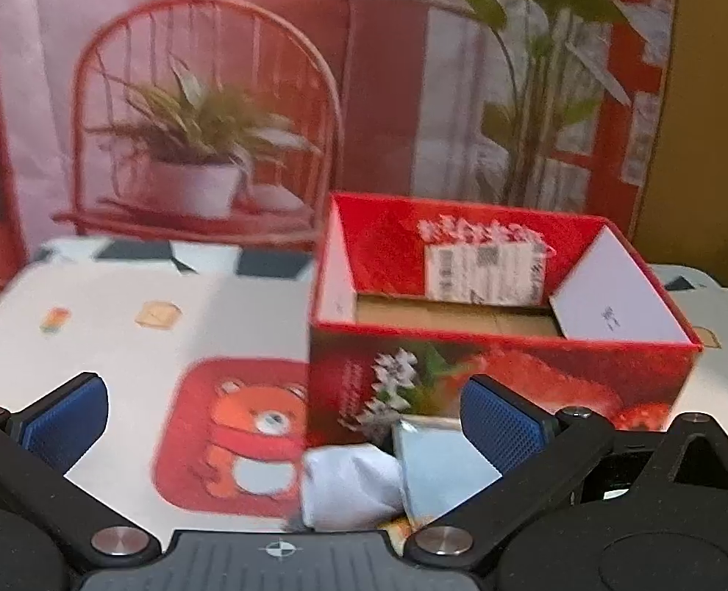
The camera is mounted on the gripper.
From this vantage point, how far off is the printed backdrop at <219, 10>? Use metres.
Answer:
I'd estimate 0.634 metres.
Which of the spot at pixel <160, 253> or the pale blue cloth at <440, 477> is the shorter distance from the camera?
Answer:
Going with the pale blue cloth at <440, 477>.
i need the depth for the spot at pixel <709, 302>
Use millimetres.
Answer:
It's roughly 659 millimetres from the lens.
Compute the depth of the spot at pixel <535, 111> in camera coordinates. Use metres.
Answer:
That's 0.733 metres.
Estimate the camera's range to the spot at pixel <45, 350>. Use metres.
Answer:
About 0.475 metres.
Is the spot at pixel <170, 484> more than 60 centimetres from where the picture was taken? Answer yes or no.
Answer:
no
